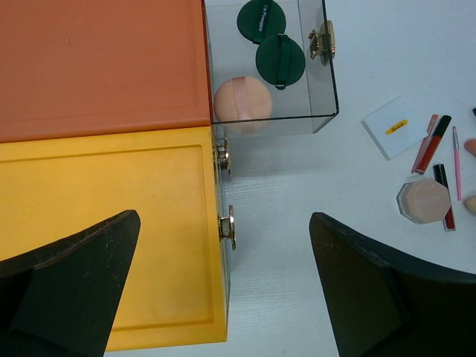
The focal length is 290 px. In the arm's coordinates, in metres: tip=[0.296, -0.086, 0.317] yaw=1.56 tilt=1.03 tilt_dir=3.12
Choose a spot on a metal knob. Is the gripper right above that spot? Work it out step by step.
Metal knob: pixel (225, 222)
Where the gripper would land: (225, 219)
Gap right in the image ≈ -0.001 m
Gap up in the image ≈ -0.002 m
Image right, in the arm's axes = (cos(yaw), sin(yaw)) = (cos(1.56), sin(1.56)) = (0.011, 1.000)
Image up, in the arm's axes = (-sin(yaw), cos(yaw)) = (-1.000, 0.011)
Move = gap right × image right + gap up × image up = -0.001 × (0.011, 1.000) + (-0.002) × (-1.000, 0.011) = (0.002, -0.001) m
Goal = tip + move = (0.296, -0.086) + (0.002, -0.001) = (0.298, -0.087) m
Distance to move = √(0.002² + (-0.001)²) = 0.002 m
Lined up (within 0.02 m)? 0.002 < 0.02, so yes
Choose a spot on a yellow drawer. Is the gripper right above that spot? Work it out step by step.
Yellow drawer: pixel (62, 185)
Where the gripper would land: (225, 219)
Gap right in the image ≈ -0.128 m
Gap up in the image ≈ 0.025 m
Image right, in the arm's axes = (cos(yaw), sin(yaw)) = (cos(1.56), sin(1.56)) = (0.011, 1.000)
Image up, in the arm's axes = (-sin(yaw), cos(yaw)) = (-1.000, 0.011)
Move = gap right × image right + gap up × image up = -0.128 × (0.011, 1.000) + 0.025 × (-1.000, 0.011) = (-0.026, -0.128) m
Goal = tip + move = (0.296, -0.086) + (-0.026, -0.128) = (0.270, -0.214) m
Distance to move = √((-0.026)² + (-0.128)²) = 0.131 m
Lined up (within 0.02 m)? 0.131 ≥ 0.02, so no
